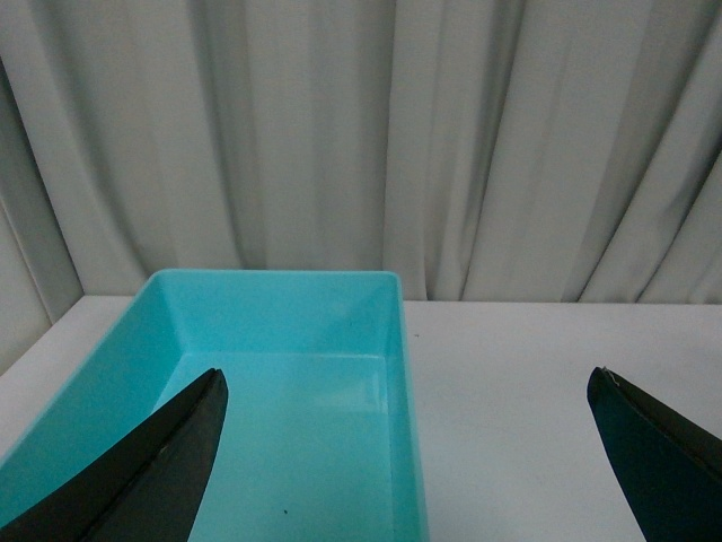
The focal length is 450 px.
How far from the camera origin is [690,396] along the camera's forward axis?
1.491 ft

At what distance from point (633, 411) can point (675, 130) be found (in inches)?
19.41

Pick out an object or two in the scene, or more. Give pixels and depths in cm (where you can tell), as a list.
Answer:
- turquoise bin [282,282]
- pale pleated curtain [339,134]: 46.2 cm

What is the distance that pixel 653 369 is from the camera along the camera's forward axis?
0.486 m

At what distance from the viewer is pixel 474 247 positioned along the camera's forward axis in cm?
54.3

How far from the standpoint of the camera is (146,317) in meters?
0.421

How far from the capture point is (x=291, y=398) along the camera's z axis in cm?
43.6

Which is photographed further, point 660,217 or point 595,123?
point 660,217

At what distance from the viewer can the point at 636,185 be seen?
20.18 inches

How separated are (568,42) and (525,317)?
0.308 meters

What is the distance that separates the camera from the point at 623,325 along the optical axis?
1.814 feet

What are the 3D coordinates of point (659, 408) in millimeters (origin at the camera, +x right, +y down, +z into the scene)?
(56, 24, 84)

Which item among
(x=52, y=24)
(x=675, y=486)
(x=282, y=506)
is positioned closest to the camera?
(x=675, y=486)

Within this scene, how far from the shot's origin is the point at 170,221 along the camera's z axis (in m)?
0.510

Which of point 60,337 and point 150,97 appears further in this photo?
point 60,337

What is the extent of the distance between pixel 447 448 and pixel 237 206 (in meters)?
0.339

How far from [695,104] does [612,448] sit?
1.616 feet

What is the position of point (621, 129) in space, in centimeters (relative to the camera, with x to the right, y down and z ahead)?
(27.6, -15.7, 47.2)
